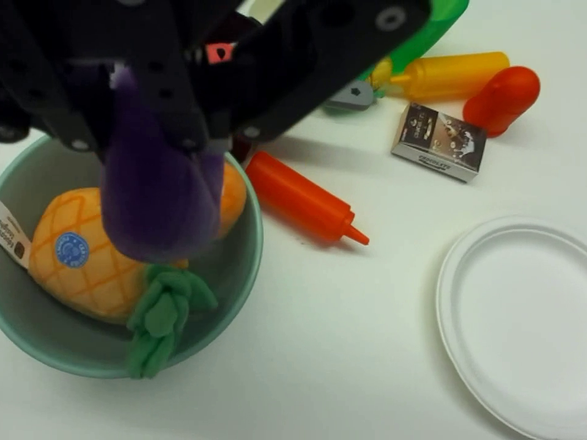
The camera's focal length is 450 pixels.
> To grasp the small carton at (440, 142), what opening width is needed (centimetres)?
about 5.3 cm
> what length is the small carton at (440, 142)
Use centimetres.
about 7.8 cm
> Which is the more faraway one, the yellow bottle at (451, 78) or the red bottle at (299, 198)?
the yellow bottle
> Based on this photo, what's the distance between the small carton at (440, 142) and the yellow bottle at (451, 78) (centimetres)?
about 6.4 cm
